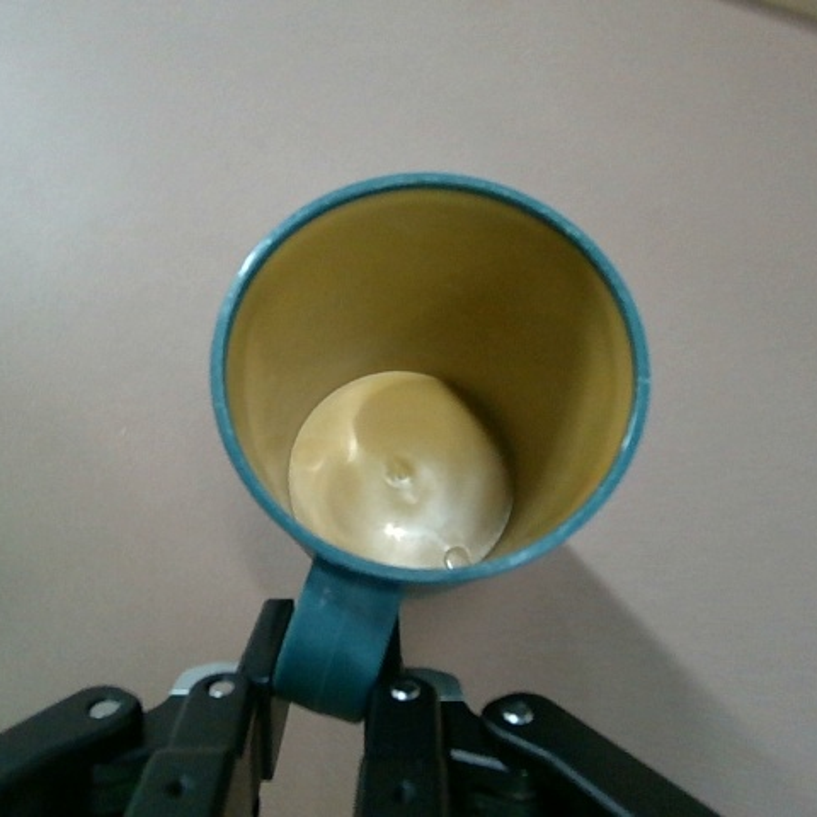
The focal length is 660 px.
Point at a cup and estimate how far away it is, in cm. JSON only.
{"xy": [428, 353], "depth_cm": 18.2}
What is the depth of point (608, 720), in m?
0.19
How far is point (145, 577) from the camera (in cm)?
26.1
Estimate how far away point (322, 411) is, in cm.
19.2
